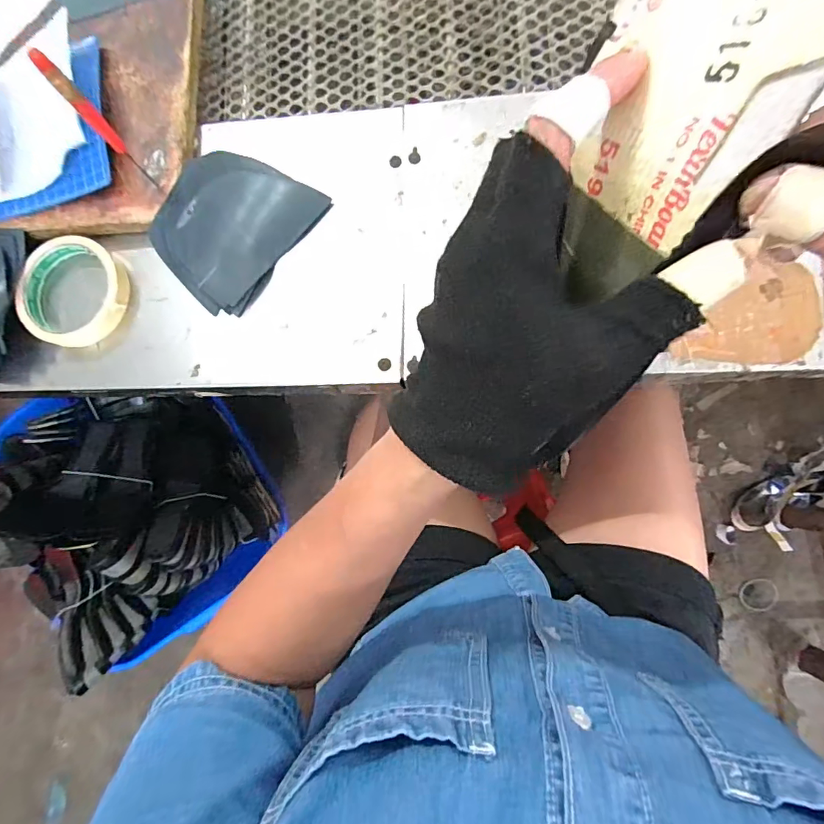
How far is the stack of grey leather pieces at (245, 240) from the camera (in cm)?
38.1
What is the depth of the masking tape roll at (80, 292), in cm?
39.7
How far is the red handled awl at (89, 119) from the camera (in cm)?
32.7
